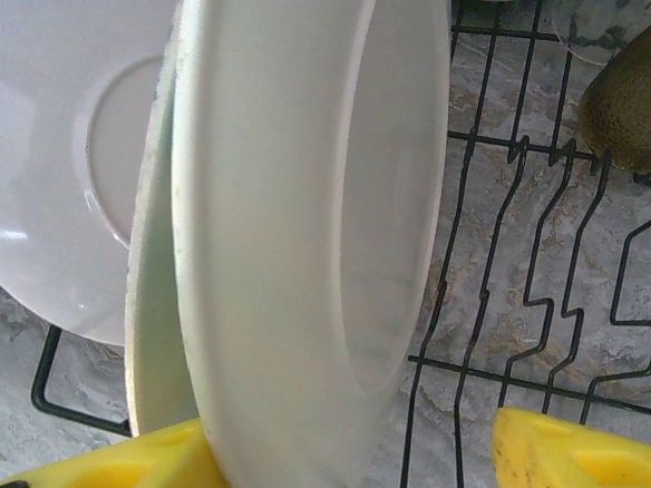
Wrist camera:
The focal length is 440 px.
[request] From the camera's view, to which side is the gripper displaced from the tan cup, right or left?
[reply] Left
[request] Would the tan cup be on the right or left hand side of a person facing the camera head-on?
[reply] Left
